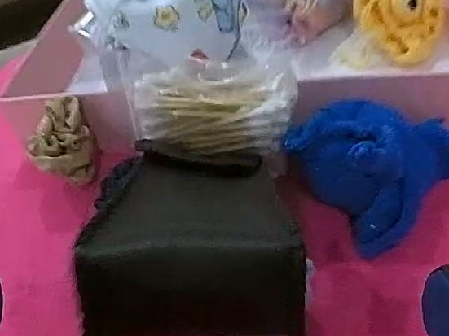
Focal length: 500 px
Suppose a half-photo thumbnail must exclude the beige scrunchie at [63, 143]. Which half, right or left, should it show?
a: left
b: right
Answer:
b
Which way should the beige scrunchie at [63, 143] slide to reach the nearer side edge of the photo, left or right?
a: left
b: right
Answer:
a
